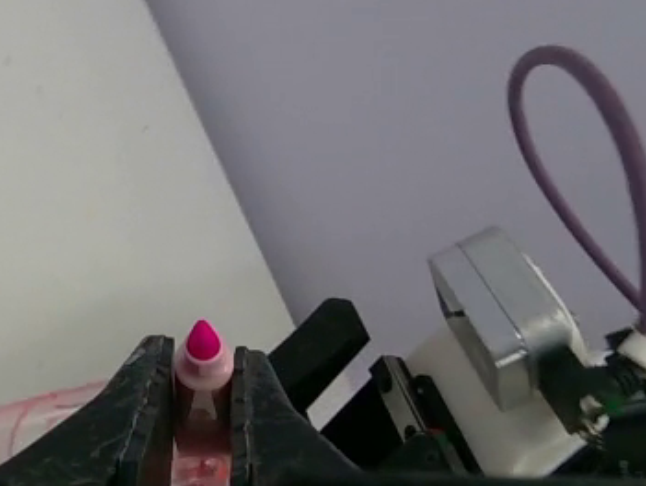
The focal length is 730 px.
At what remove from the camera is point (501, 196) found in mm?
811

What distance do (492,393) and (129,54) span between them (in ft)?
2.271

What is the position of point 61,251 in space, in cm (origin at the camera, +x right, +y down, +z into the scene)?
(-21.6, 0.7, 57.8)

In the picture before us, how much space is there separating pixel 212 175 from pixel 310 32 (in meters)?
0.202

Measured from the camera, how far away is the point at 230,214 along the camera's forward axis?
0.855m

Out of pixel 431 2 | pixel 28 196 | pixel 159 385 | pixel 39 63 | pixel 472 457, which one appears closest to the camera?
pixel 159 385

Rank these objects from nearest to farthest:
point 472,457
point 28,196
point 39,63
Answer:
point 472,457 → point 28,196 → point 39,63

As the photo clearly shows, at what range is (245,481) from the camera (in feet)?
0.255

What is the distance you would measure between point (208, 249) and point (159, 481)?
0.679m

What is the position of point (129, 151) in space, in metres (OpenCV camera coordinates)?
(-0.197, -0.093, 0.725)

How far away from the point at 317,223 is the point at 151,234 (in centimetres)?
25.3

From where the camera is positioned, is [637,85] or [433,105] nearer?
[637,85]

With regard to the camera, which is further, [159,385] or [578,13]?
[578,13]

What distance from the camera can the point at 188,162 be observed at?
0.817 metres

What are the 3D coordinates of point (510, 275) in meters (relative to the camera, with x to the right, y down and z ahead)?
(0.053, 0.009, 0.213)

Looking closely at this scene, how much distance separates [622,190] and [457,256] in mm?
609

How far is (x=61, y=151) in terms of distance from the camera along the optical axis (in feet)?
2.060

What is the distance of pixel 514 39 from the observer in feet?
2.574

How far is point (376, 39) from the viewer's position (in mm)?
836

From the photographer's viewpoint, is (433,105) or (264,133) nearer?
(433,105)

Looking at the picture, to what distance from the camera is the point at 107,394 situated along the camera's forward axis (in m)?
0.106

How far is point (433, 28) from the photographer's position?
81.2cm

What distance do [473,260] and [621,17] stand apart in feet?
2.041
